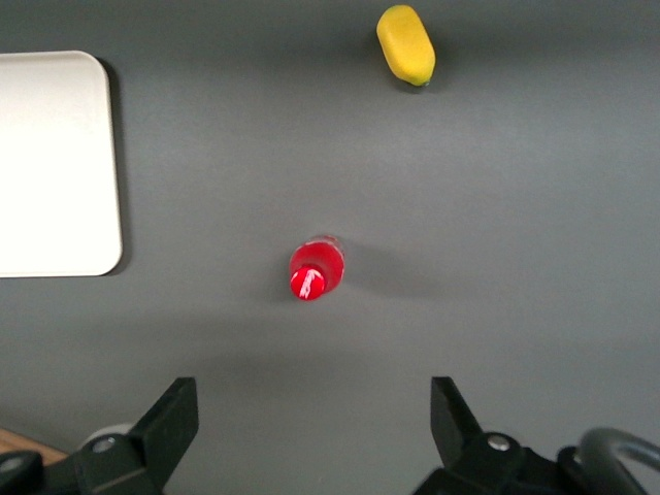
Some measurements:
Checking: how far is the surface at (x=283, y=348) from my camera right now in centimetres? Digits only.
49.9
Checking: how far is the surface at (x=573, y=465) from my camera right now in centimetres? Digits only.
8.7
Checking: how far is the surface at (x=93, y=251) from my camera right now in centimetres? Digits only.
49.3
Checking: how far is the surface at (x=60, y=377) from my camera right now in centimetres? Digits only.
51.3
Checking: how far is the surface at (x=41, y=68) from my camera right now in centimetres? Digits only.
47.3
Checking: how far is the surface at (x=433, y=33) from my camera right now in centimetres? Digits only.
45.7
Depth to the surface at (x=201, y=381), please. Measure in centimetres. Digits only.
50.6
